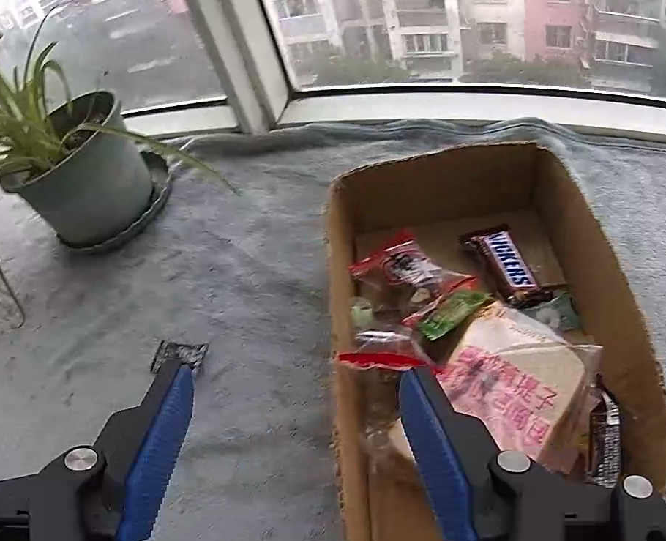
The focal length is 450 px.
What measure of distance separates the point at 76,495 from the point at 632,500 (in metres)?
0.099

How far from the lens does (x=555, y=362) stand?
0.221m

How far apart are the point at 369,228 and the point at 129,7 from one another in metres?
0.372

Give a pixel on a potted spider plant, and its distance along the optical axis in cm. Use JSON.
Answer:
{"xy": [71, 176], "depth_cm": 34.8}

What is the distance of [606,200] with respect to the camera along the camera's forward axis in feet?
1.096

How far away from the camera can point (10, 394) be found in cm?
33.7

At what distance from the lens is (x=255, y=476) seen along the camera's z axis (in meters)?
0.265

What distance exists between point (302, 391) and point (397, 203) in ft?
0.512

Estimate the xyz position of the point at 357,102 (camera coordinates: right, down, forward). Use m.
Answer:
(0.028, -0.177, 0.454)

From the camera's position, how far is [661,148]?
1.148 feet

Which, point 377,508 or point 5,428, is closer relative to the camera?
point 377,508

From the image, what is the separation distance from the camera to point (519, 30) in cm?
35.7

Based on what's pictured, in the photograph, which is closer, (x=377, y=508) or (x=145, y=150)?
(x=377, y=508)

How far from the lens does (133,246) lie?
0.420m

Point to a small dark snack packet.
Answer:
(182,357)

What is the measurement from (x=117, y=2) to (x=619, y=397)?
0.593m

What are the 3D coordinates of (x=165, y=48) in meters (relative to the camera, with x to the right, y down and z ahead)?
(-0.192, -0.260, 0.455)

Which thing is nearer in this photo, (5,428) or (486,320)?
(486,320)

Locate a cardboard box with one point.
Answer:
(620,264)

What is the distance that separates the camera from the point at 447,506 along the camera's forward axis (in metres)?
0.075
